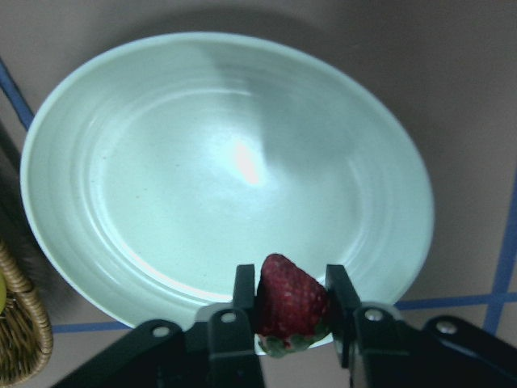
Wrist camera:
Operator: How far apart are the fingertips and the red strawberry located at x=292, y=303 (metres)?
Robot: about 0.025 m
